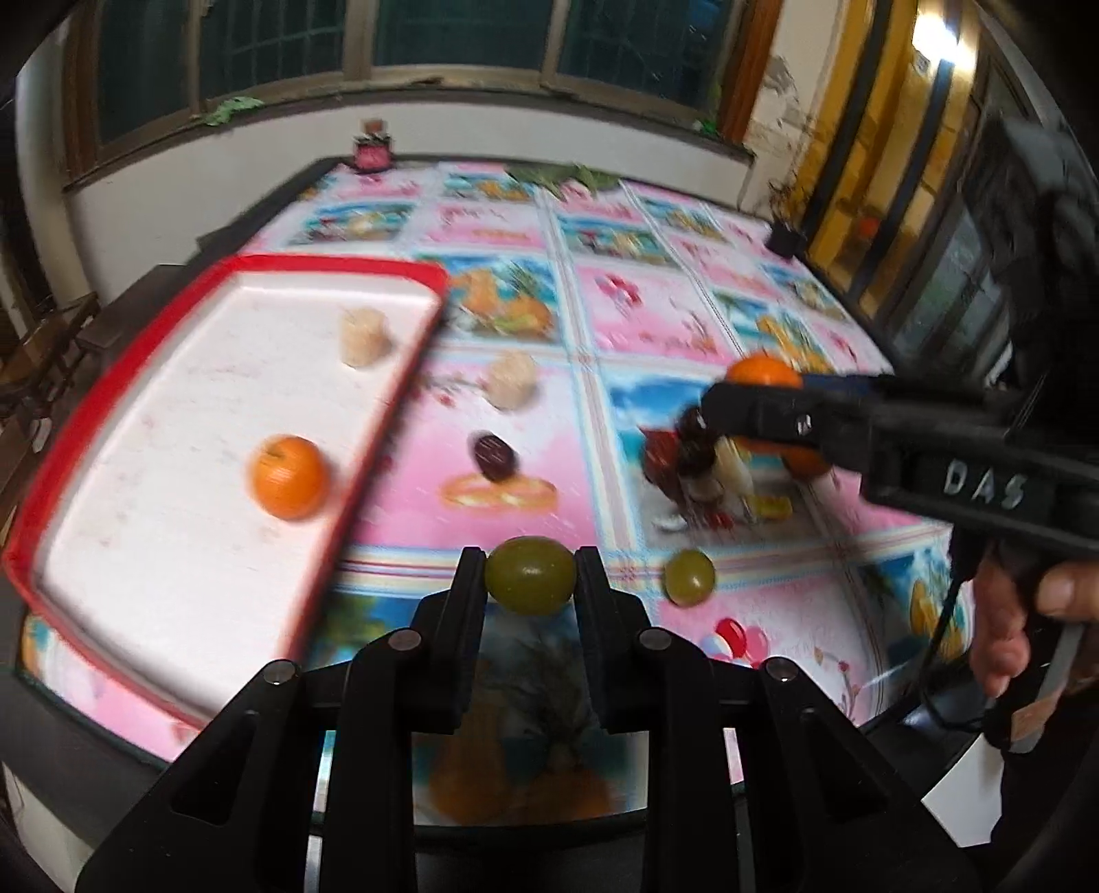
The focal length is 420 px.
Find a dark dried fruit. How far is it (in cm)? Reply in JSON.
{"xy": [494, 457], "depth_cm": 19.5}
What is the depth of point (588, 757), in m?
0.13
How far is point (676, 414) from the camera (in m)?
0.25
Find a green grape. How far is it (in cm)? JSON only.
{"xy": [528, 571], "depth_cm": 11.1}
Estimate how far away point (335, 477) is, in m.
0.19
